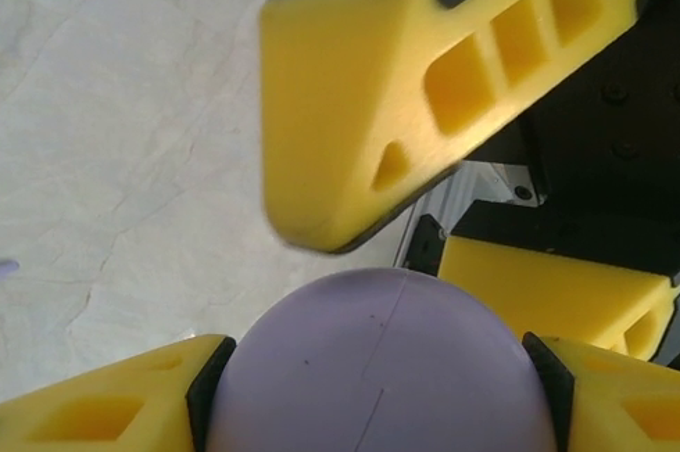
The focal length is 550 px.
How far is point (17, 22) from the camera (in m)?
0.364
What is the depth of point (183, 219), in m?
0.415
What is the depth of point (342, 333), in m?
0.071
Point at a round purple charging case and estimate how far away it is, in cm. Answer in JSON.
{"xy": [378, 383], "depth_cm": 6.7}
